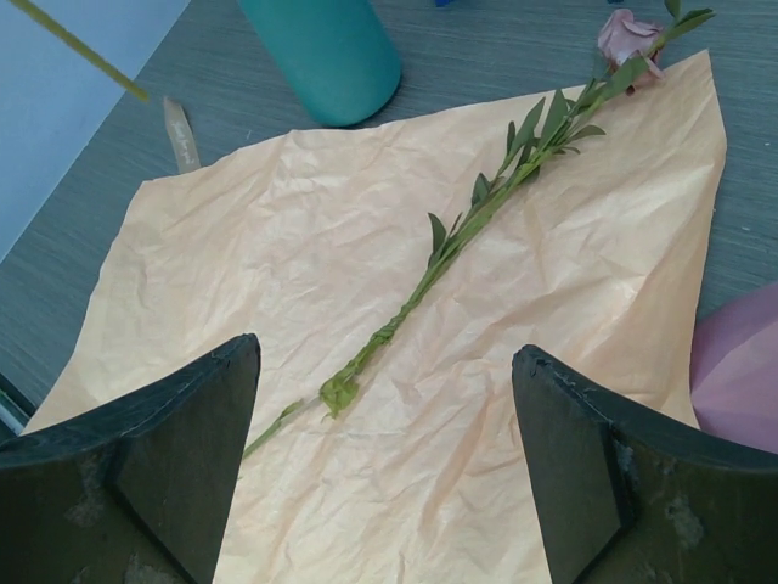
Camera view: the green leafy stem at <567, 128> left or right of the gripper?
Answer: right
sideways offset the vase at <323, 37> vs gripper
Use cm.
Answer: 5.2 to the left
How far does the paper at <270, 246> sit to either side of the jaws (cm)?
Answer: 10.4 to the left
How far ahead, along the approach direction, is the green leafy stem at <567, 128> from the gripper fingers (cm)? Leave out the unit.
Answer: 24.3
how far ahead of the gripper tips is the vase at <323, 37> along its axis
Use cm. Leave out the unit.
Answer: 32.6
How much reach is still needed along the approach axis to get level with the paper at <270, 246> (cm)? Leave out the unit.
Answer: 23.7
